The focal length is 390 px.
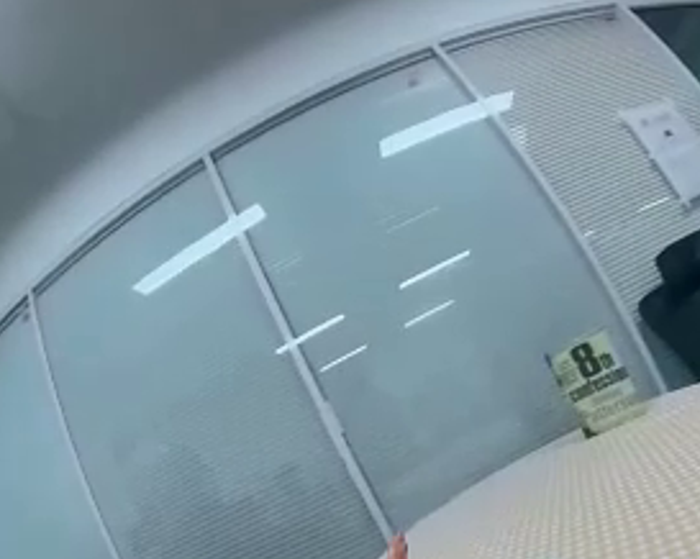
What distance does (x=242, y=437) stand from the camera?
127.7cm

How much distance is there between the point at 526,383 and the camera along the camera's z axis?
3.861ft

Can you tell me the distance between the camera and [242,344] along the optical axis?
1395 millimetres

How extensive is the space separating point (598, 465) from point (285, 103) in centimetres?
174.4

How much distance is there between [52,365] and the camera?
5.055ft

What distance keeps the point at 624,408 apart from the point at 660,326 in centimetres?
53.1

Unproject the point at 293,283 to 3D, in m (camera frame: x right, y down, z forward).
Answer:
(-0.206, 0.011, 1.443)

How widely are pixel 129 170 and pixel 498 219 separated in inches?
64.67

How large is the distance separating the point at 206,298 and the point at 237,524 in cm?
85.3

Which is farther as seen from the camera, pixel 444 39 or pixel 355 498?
pixel 444 39

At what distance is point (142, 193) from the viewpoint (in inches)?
67.01

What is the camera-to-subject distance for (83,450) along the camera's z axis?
4.518 ft

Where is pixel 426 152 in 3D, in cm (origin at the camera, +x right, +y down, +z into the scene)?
(29.1, -50.5, 154.6)

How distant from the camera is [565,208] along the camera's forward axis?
4.488 ft

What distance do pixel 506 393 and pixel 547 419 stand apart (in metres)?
0.167

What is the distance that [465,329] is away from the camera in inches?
50.29

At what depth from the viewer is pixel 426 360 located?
1.263 metres

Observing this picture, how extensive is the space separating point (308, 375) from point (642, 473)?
104.7 centimetres

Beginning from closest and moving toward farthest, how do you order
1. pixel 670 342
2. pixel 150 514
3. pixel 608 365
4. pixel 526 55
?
pixel 608 365, pixel 670 342, pixel 150 514, pixel 526 55

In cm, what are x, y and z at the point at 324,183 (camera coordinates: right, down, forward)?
(-10.1, -37.7, 156.9)

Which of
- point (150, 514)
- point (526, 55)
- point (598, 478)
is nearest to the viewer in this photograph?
point (598, 478)

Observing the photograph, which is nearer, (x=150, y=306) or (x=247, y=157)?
(x=150, y=306)
